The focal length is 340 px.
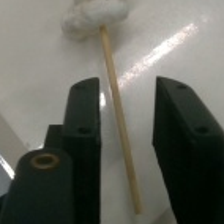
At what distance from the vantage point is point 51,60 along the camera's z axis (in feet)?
0.432

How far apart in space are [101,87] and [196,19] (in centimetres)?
5.0

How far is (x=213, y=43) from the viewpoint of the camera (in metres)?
0.140

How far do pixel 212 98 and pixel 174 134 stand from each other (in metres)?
0.056

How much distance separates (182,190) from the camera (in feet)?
0.261

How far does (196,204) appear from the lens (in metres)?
0.077

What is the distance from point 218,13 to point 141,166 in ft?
0.240

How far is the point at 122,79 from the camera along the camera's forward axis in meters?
0.132

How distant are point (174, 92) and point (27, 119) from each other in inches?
2.32

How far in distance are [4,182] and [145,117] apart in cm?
5.6

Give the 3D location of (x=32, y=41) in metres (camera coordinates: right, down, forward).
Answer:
(-0.032, -0.028, 0.133)

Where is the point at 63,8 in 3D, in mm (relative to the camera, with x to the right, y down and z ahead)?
(-20, -43, 139)

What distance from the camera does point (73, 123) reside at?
77mm

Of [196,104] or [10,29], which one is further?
[10,29]

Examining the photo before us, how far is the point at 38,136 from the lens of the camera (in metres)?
0.123

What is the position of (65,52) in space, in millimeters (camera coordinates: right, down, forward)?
(-19, -23, 133)

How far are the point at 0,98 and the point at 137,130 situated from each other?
0.052 metres

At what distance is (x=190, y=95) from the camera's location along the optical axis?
8.9 cm

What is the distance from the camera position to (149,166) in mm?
124

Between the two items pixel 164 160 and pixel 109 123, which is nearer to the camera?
pixel 164 160
